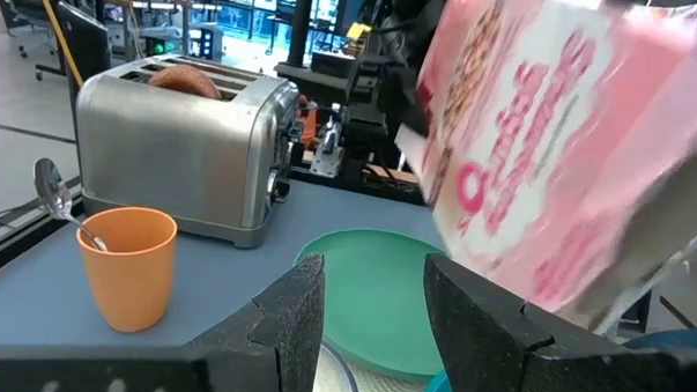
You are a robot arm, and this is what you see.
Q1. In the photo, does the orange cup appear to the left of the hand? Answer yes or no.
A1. Yes

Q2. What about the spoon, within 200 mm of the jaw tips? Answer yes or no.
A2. No

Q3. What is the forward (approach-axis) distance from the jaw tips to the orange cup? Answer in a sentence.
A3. The forward offset of the orange cup from the gripper's fingertips along the gripper's axis is 183 mm.

